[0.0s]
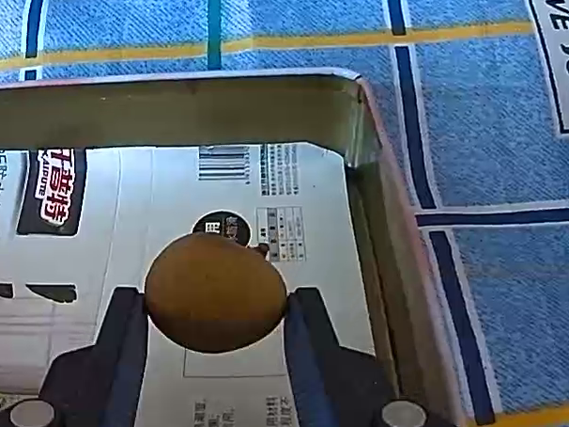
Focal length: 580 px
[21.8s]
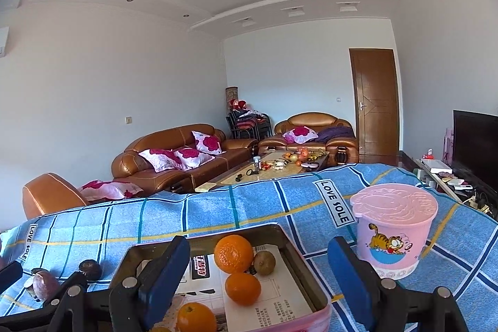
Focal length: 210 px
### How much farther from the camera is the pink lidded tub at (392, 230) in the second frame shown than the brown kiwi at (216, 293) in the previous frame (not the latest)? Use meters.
0.056

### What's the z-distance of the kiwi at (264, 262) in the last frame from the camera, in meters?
0.229

